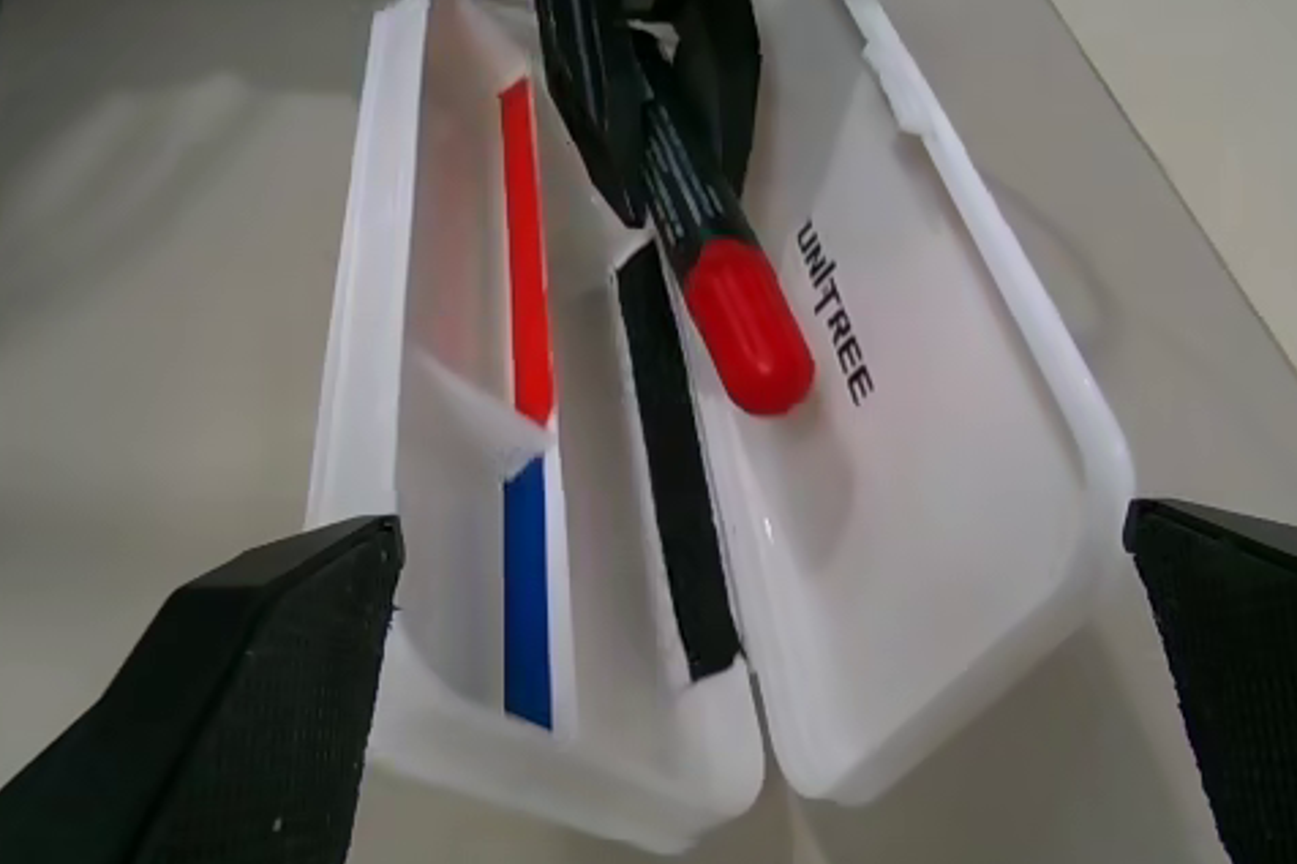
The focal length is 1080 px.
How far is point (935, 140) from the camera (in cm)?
17.9
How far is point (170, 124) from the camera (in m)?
0.309
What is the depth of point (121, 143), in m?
0.300
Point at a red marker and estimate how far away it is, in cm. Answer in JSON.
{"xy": [728, 282], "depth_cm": 18.5}
